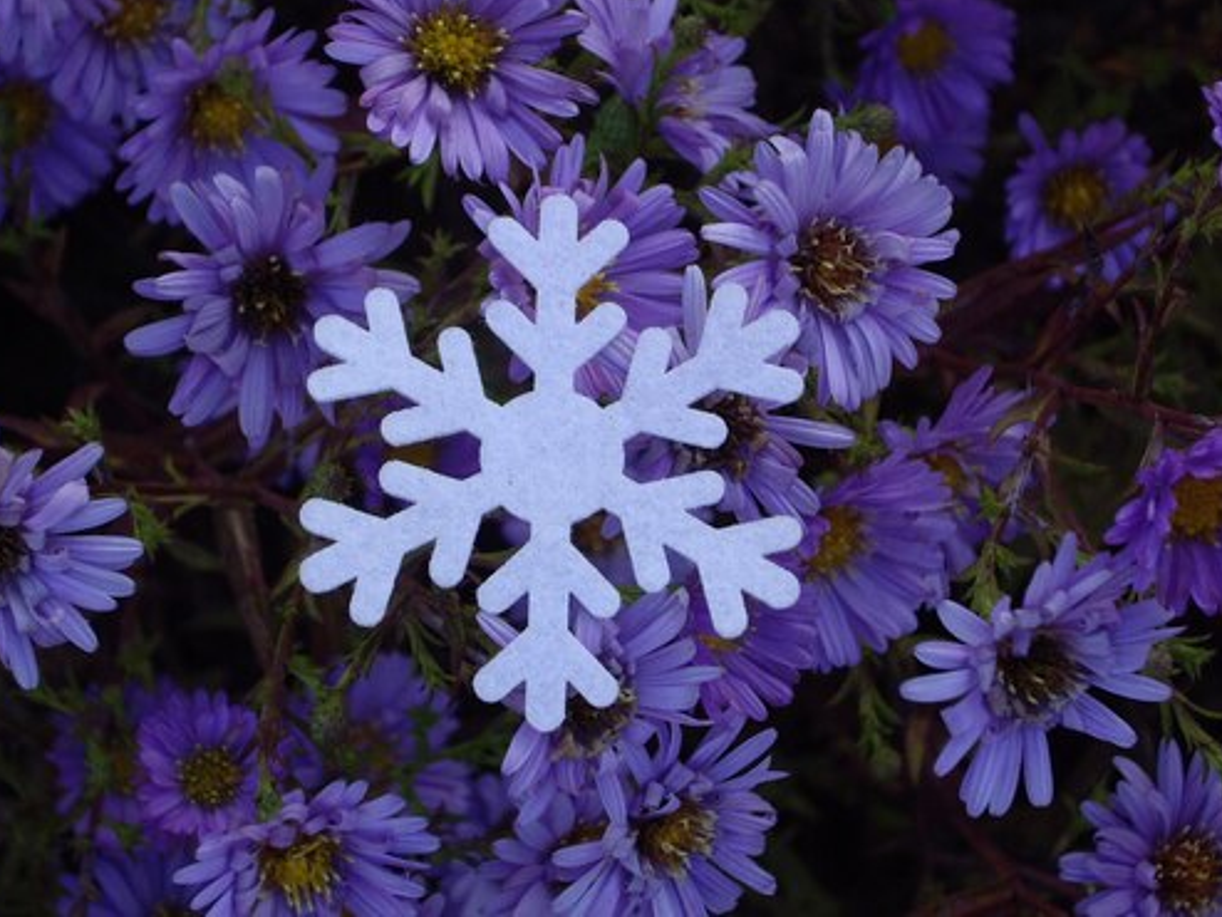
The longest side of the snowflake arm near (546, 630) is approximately two centimetres.
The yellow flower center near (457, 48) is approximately one centimetre in width.
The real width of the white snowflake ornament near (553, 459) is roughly five centimetres.
